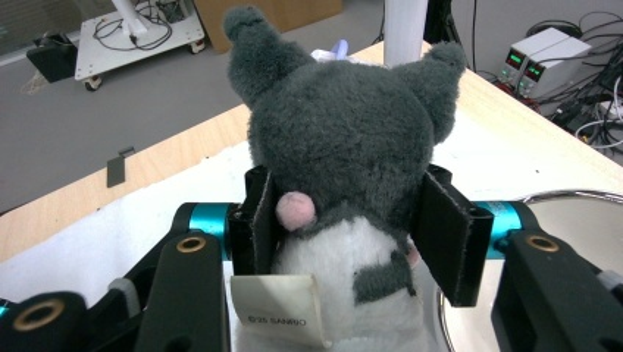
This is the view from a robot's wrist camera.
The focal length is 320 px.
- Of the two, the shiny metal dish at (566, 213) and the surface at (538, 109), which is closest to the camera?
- The shiny metal dish at (566, 213).
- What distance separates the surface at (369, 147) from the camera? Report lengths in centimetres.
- 7.1 cm.
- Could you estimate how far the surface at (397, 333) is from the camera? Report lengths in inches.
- 2.4 in.
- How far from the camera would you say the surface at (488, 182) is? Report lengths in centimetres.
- 28.7 cm.
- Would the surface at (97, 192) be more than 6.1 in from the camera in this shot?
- Yes.
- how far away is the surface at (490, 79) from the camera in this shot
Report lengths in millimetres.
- 1288 mm.
